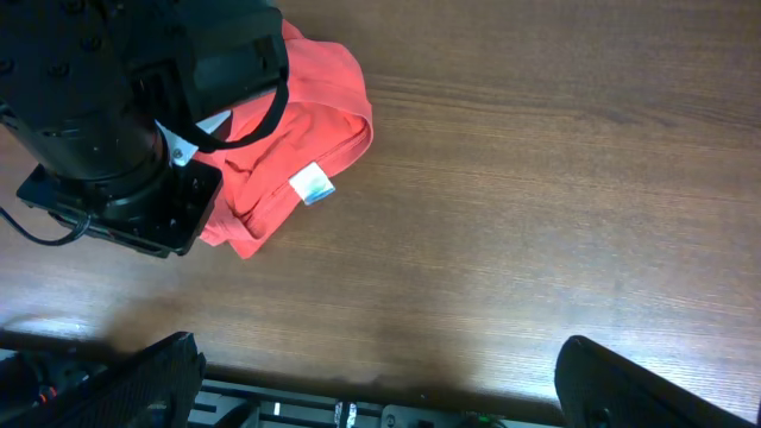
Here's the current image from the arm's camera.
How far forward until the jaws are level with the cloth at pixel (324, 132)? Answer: Around 32.2 cm.
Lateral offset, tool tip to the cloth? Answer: Left by 5.7 cm.
